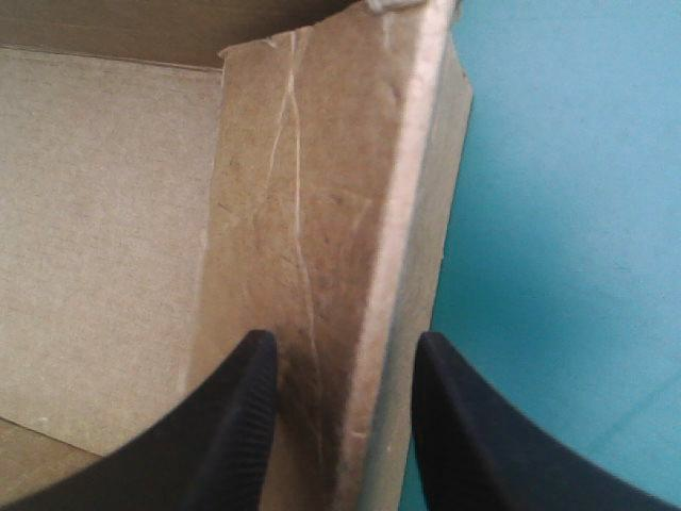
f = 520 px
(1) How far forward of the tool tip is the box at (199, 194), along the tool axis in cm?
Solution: 9.7
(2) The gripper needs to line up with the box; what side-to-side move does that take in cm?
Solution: left: 5.7
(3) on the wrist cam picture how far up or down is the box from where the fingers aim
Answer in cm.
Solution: up: 1.3
